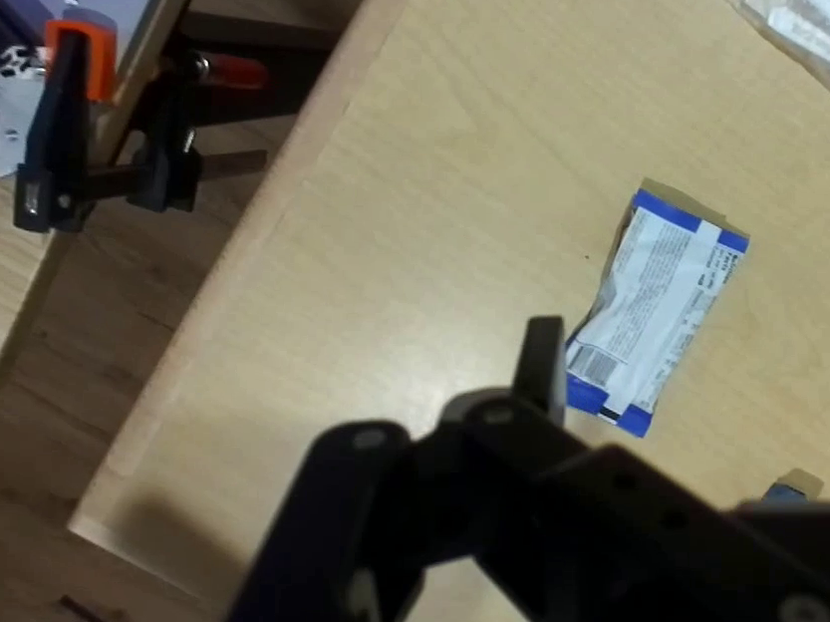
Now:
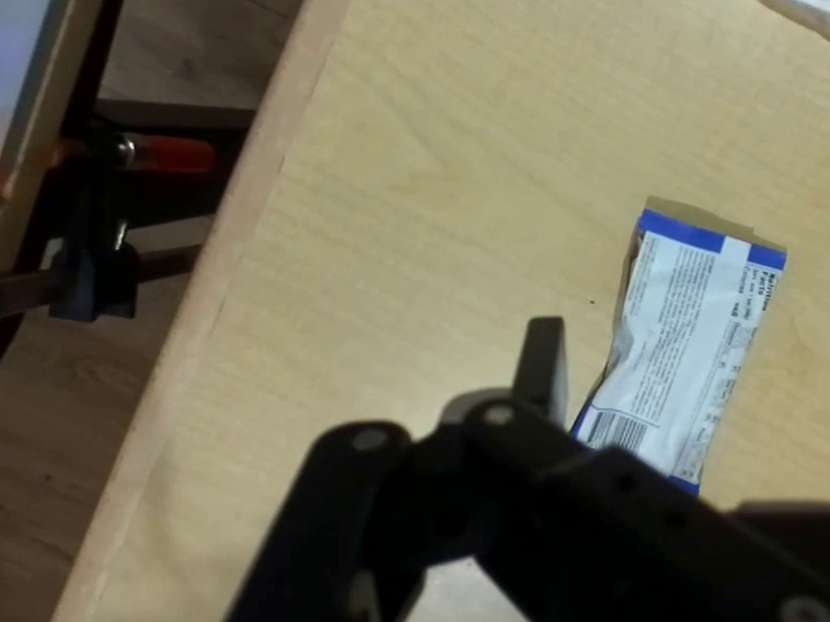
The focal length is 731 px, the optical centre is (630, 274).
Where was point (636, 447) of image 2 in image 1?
[606, 378]
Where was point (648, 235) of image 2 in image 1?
[639, 210]
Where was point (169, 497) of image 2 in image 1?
[219, 367]
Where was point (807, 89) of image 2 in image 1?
[786, 109]
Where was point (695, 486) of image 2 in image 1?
[650, 417]
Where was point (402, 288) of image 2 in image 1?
[432, 224]
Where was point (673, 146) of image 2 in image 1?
[670, 139]
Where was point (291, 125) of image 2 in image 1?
[357, 76]
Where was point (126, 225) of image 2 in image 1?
[193, 133]
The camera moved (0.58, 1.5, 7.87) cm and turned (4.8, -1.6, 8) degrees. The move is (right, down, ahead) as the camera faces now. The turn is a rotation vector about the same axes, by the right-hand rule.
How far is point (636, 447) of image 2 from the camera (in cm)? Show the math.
Match in image 1: (606, 378)
Lens distortion: small
Corrected for the turn = (606, 378) rotated by (-4.8, 1.6, -8) degrees = (645, 442)
Disparity in x = 645 - 636 = 9 px, too small to triangulate
Depth by eye ≈ 36.1 cm
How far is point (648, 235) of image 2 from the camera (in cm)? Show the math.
Match in image 1: (639, 210)
Lens distortion: small
Corrected for the turn = (639, 210) rotated by (-4.8, 1.6, -8) degrees = (655, 269)
Disparity in y = 269 - 235 = 34 px
Pixels from centre = 269 - 274 = -5 px
Depth = (focal length * move down - pixels from centre * move ahead) / disparity = (731 * 1.5 - (-5) * 7.87) / 34 = (1096.5 - (-39.35)) / 34 = 1135.85 / 34 = 33.4 cm
